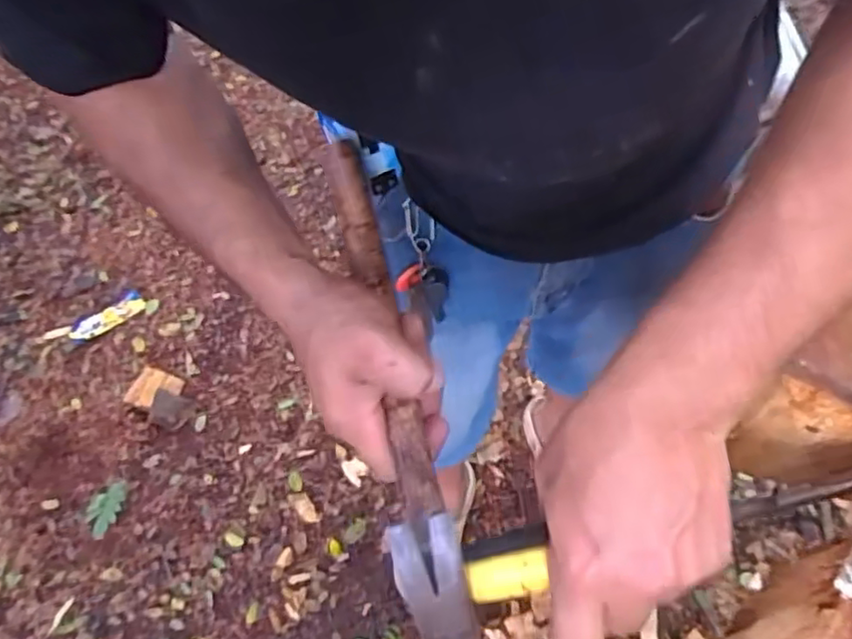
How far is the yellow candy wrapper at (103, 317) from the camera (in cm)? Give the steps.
Edge pixels: (70, 339), (142, 297)
True size ≈ 20.5 cm
Size in the image = √((142 - 70)² + (339 - 297)²) = 83 px
Focal length ≈ 640 px
Distance = focal length × true size / size in the image = 640 × 20.5 / 83 = 158.1 cm
